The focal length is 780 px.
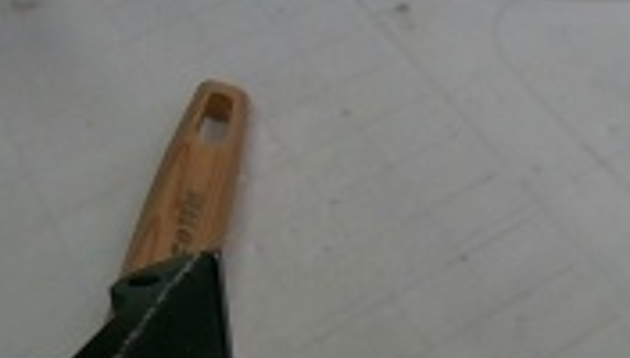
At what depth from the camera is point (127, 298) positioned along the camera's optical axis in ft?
0.289

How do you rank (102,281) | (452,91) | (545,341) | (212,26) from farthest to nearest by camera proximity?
(212,26) > (452,91) > (102,281) > (545,341)

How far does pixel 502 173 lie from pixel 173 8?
137 mm

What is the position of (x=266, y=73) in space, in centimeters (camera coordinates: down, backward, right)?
(-3.5, -27.3, -1.5)

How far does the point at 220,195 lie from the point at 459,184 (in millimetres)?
70

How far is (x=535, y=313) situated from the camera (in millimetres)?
204

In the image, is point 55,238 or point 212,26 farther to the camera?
point 212,26

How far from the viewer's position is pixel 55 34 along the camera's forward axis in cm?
29.6

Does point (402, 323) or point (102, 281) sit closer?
point (402, 323)

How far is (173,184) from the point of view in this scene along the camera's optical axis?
22.3cm

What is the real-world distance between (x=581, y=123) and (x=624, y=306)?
2.64 inches

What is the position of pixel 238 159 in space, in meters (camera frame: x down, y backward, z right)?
(-0.005, -0.240, -0.022)

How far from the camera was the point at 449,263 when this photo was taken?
0.714ft

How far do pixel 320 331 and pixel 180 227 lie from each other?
1.81 inches

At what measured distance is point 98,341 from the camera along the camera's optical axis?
3.12 inches

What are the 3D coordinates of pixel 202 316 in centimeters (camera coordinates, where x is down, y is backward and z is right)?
(1.6, -9.4, -1.3)

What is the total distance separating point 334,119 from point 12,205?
0.100 m

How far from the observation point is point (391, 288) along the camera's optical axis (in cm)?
21.5

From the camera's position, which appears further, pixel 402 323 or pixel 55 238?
pixel 55 238

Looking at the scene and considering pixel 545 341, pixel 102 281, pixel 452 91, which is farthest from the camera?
pixel 452 91

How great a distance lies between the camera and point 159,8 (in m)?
0.299

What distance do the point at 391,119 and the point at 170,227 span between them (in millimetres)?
81

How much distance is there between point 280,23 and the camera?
0.943ft
